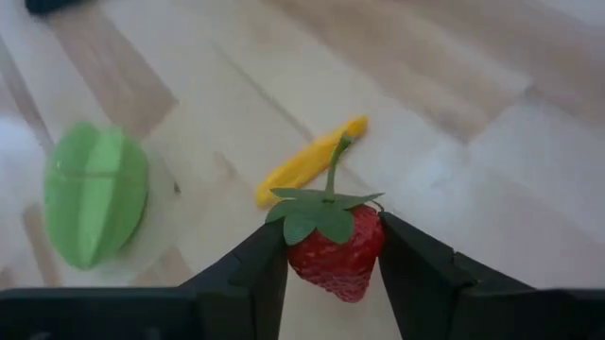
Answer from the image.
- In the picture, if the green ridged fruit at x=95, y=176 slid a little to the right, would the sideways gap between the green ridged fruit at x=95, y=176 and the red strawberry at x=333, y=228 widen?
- no
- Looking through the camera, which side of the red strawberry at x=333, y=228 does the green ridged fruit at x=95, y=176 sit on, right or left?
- left
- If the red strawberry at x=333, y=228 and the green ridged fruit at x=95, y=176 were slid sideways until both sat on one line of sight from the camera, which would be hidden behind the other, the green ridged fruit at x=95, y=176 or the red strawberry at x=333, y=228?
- the green ridged fruit
